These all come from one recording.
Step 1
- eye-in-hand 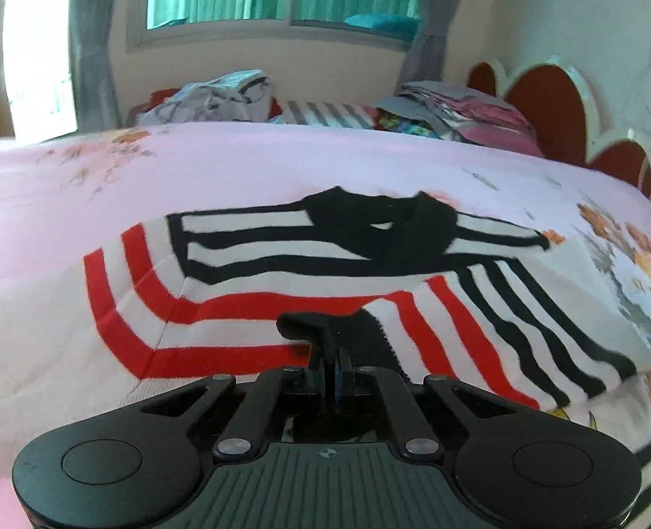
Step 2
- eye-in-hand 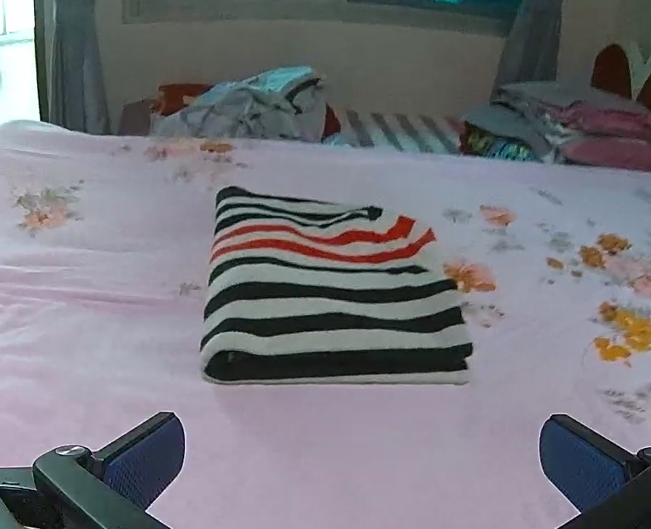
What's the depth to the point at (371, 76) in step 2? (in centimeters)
214
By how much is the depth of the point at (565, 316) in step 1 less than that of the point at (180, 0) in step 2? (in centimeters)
172
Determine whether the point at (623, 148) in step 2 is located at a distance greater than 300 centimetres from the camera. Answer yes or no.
no
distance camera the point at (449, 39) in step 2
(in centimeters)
210
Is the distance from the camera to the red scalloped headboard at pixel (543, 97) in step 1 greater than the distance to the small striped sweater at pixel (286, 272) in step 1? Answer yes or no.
yes
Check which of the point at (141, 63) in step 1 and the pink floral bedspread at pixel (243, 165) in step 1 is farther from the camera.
point at (141, 63) in step 1
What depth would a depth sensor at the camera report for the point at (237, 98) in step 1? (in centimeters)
116
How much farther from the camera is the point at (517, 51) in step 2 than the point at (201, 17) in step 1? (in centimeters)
78
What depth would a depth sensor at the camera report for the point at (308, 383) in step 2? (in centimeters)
42
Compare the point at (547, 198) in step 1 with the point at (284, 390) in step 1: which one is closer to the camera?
point at (284, 390) in step 1
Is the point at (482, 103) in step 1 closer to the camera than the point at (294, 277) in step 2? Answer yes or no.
no
